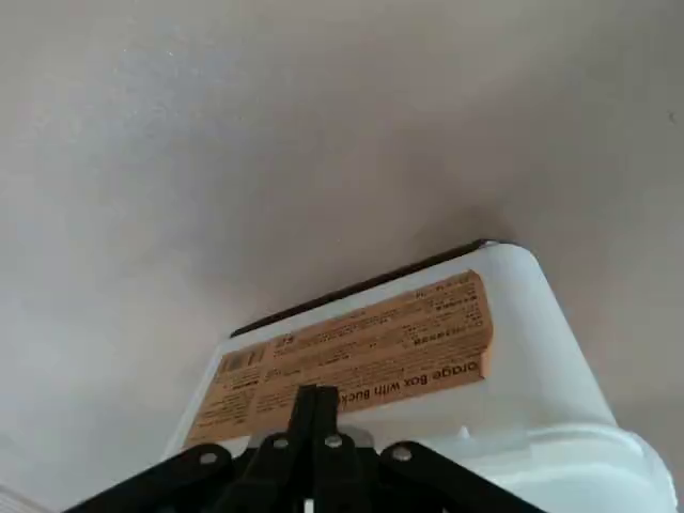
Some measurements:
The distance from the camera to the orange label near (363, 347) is 7in.
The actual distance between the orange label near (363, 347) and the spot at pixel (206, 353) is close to 6in.
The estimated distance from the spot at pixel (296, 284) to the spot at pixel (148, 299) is 4in.
